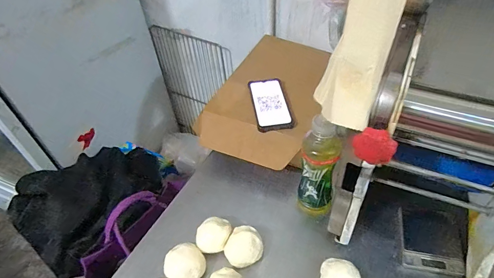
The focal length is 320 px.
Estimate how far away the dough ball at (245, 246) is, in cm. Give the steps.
Opposite edges: (243, 225), (243, 268)
Actual span parallel to the image plane ≈ 7.7 cm
Span in pixels = 268 − 225 = 43 px
Distance from the camera = focal length × actual span / span in pixels = 320 × 7.7 / 43 = 57.3 cm
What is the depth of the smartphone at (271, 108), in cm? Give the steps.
Opposite edges: (265, 79), (277, 130)
Actual span parallel to the image plane ≈ 11.8 cm
Span in pixels = √((277 − 265)² + (130 − 79)²) = 52 px
Distance from the camera = focal length × actual span / span in pixels = 320 × 11.8 / 52 = 72.6 cm
